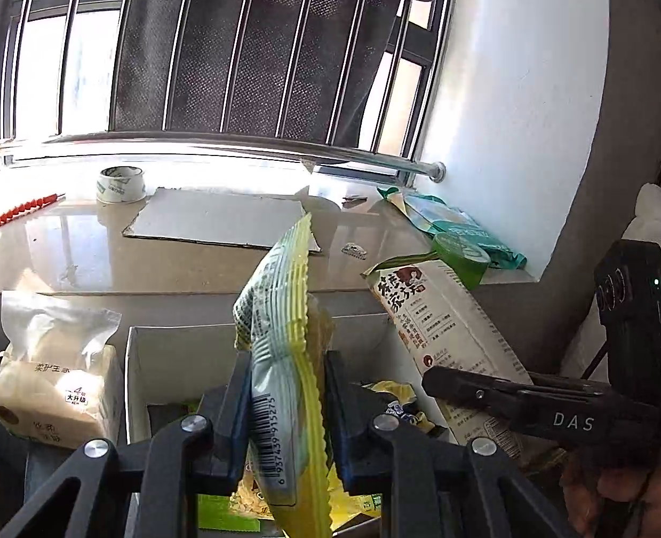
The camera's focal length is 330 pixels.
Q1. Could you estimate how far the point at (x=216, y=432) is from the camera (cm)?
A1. 7.2

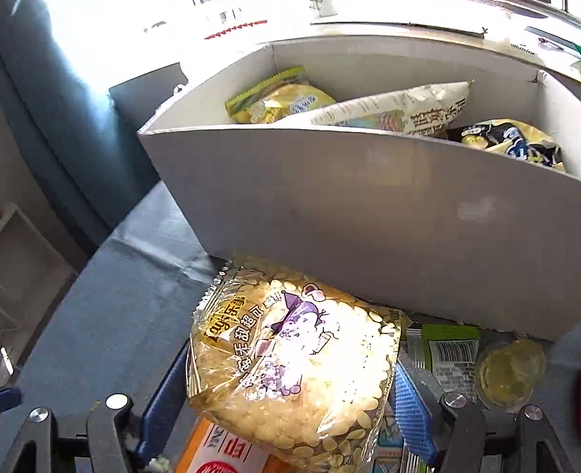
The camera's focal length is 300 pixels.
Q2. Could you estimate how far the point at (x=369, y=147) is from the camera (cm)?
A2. 10.5

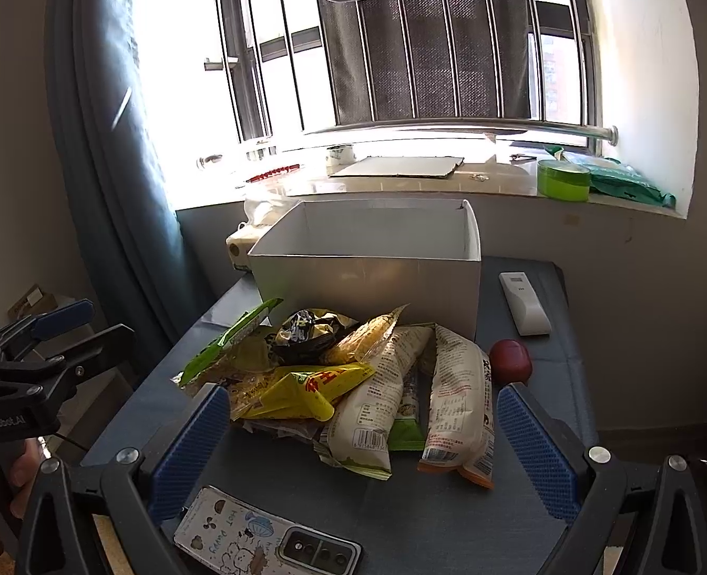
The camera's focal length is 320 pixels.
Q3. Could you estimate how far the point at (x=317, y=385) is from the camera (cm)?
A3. 25.1

